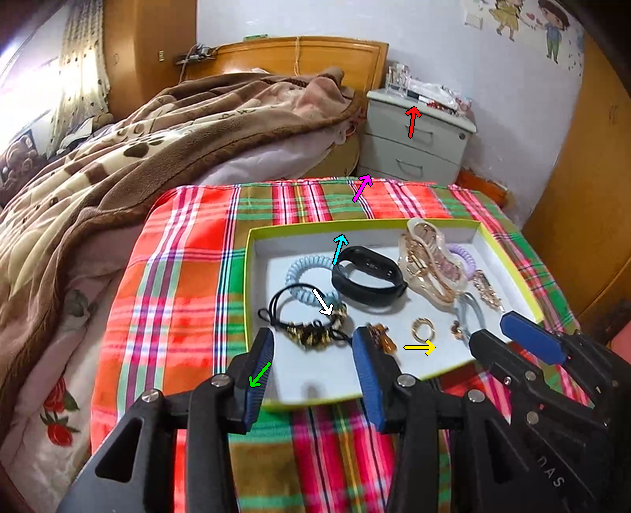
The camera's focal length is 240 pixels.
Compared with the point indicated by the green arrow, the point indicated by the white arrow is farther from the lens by 11 centimetres.
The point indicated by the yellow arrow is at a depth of 18 centimetres.
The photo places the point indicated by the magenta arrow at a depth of 90 centimetres.
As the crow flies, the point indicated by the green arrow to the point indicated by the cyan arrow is 18 centimetres.
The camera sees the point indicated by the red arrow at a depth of 64 centimetres.
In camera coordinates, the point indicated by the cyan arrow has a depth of 24 centimetres.
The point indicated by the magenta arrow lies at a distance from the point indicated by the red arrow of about 34 centimetres.
